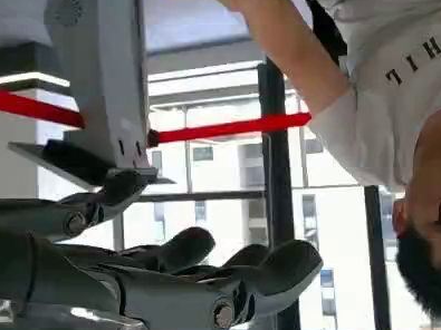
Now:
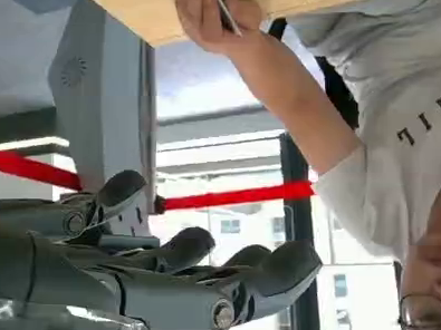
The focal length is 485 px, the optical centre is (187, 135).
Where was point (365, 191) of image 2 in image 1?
[356, 129]
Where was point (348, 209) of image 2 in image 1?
[341, 145]
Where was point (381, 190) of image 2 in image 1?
[370, 125]
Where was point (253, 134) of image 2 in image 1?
[234, 65]
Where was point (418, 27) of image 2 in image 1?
out of view
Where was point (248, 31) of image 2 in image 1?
out of view
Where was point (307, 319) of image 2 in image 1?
[286, 237]
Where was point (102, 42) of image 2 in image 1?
out of view
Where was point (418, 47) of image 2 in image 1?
out of view
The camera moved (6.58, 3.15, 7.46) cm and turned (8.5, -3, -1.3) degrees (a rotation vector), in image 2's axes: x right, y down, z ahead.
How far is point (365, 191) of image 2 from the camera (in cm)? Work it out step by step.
In image 1: (356, 129)
Lens distortion: small
Without the rotation = (356, 129) rotated by (-8.5, 3, 1.3) degrees = (386, 206)
Shift in x = 386 - 365 = 21 px
Pixels from centre = 386 - 187 = 199 px
Depth = (focal length * move right - pixels from centre * move ahead) / shift = (485 * 6.58 - 199 * 7.46) / 21 = (3191.3 - 1484.54) / 21 = 1706.76 / 21 = 81.3 cm
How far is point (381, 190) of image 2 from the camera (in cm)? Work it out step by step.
In image 1: (370, 125)
Lens distortion: small
Without the rotation = (370, 125) rotated by (-8.5, 3, 1.3) degrees = (401, 202)
Shift in x = 401 - 381 = 20 px
Pixels from centre = 401 - 187 = 214 px
Depth = (focal length * move right - pixels from centre * move ahead) / shift = (485 * 6.58 - 214 * 7.46) / 20 = (3191.3 - 1596.44) / 20 = 1594.86 / 20 = 79.7 cm
